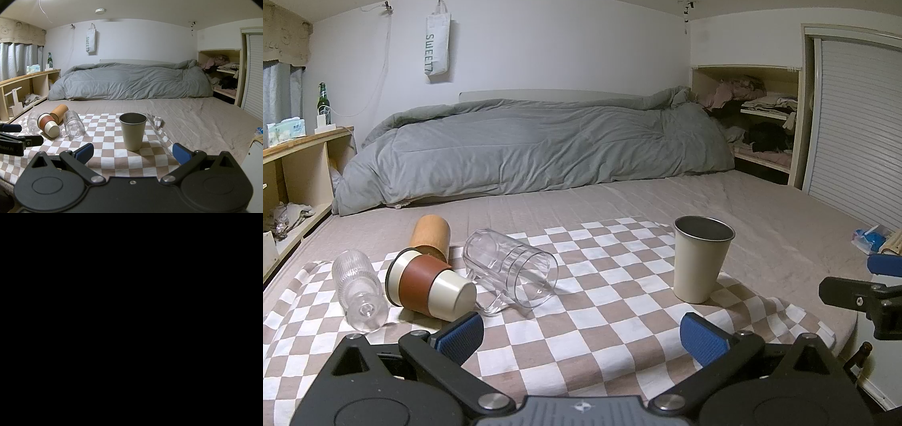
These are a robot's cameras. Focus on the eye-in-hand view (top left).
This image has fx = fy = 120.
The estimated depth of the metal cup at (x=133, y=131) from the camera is 0.333 metres.
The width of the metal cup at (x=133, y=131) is 0.066 metres.
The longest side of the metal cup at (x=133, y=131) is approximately 0.118 metres.
